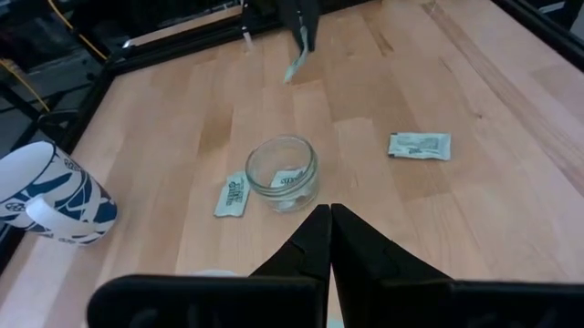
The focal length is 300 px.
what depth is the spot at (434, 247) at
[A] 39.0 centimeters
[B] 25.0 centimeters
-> B
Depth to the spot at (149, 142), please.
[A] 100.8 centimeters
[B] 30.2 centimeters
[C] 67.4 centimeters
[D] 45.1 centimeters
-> D
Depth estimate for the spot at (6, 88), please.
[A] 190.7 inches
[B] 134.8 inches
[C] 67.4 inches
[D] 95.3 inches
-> D
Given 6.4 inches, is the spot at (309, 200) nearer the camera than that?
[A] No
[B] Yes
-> A
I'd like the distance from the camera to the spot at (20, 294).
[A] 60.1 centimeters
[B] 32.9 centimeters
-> B
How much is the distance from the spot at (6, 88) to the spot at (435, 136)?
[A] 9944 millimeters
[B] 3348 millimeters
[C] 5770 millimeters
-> B
